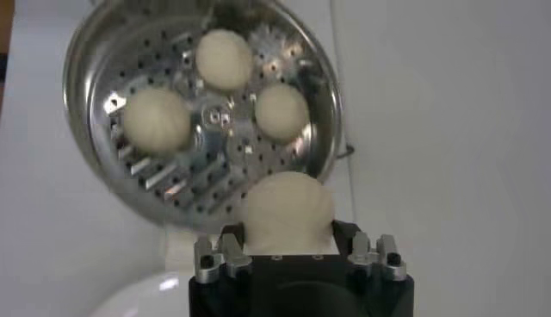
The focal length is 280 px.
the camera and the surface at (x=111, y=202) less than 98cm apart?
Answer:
yes
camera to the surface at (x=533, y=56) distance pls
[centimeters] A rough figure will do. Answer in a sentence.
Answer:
The depth of the surface at (x=533, y=56) is 33cm.
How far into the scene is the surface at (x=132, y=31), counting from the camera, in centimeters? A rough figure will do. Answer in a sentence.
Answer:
From where the picture was taken, the surface at (x=132, y=31) is about 34cm away.
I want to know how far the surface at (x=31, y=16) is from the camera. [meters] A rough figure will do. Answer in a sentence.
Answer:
The surface at (x=31, y=16) is at a depth of 0.46m.
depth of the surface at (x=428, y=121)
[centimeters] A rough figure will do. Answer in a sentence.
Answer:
Seen from the camera, the surface at (x=428, y=121) lies at a depth of 46cm.
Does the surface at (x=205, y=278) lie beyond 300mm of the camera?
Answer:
no
